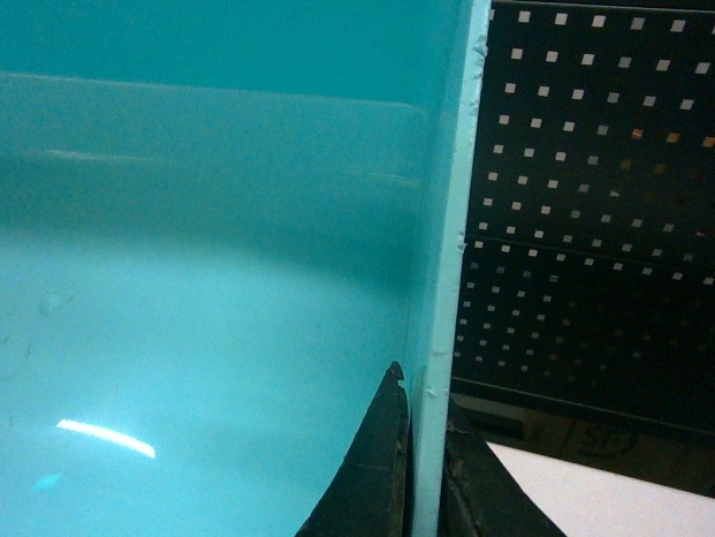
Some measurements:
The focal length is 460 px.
<question>I need the actual distance from the spot at [268, 395] to the perforated panel at [600, 199], not the on-screen one. Use centimetres.</question>
<answer>~53.4 centimetres</answer>
<question>I want to know how far the box at [197, 338] is from the spot at [506, 274]. Use centimetres.</question>
<answer>~56.0 centimetres</answer>
<question>Order the box at [197, 338] and the perforated panel at [600, 199] by distance to the camera: which is closest?</question>
<answer>The box</answer>
